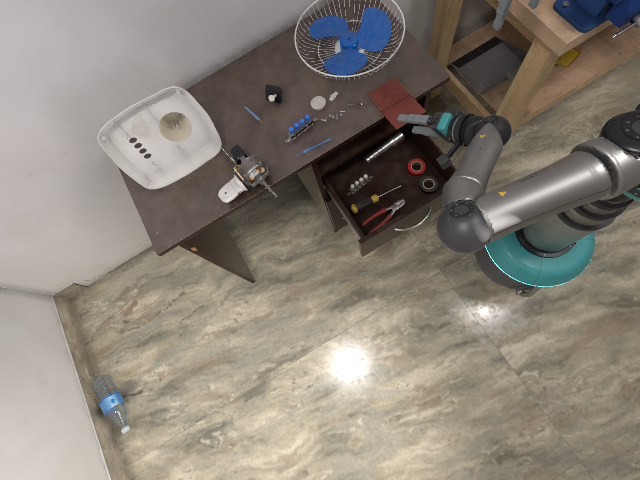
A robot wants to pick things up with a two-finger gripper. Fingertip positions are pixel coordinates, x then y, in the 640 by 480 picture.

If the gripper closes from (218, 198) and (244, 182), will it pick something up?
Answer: No

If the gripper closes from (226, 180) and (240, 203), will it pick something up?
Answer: Yes

